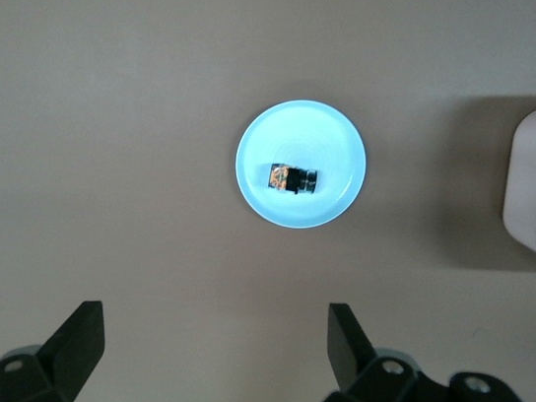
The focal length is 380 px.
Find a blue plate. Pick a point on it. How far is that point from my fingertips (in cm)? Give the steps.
Where the fingertips would meet: at (215, 324), depth ~ 16.4 cm
Blue plate: at (301, 133), depth ~ 55.6 cm
Forward = object depth - fingertip depth = 55.6 - 16.4 = 39.2 cm
Right of the fingertips ~ 9.9 cm
Down from the fingertips ~ -12.9 cm
Straight-line distance = sqrt(forward**2 + right**2 + down**2) = sqrt(39.2**2 + 9.9**2 + (-12.9)**2) = 42.4 cm
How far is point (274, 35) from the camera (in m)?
0.54
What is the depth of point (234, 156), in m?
0.57
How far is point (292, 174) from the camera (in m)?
0.54
